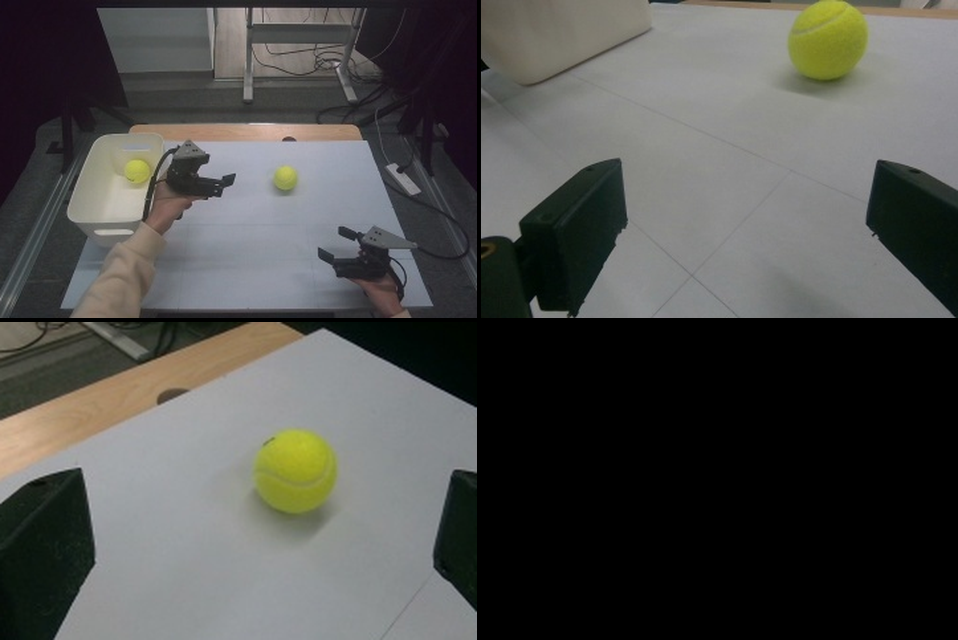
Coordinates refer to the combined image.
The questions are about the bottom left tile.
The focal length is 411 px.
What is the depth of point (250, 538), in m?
0.322
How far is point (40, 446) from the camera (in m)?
0.397
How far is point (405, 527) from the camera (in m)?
0.350
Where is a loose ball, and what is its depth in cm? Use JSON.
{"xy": [296, 470], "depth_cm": 29.8}
